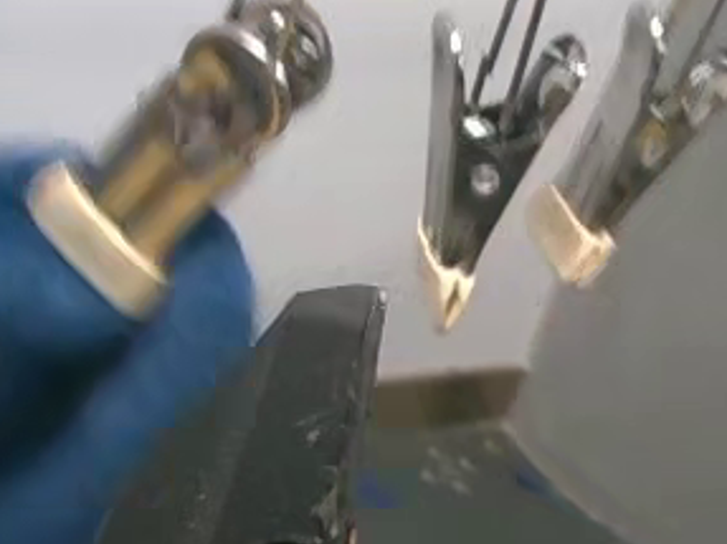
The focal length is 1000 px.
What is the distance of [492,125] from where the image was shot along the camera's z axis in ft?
0.513

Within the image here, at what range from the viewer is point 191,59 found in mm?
143

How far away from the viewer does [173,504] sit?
0.068 m

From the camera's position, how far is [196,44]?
0.143 m

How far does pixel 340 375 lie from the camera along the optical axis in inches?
3.15

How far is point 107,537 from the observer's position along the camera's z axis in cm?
6.7
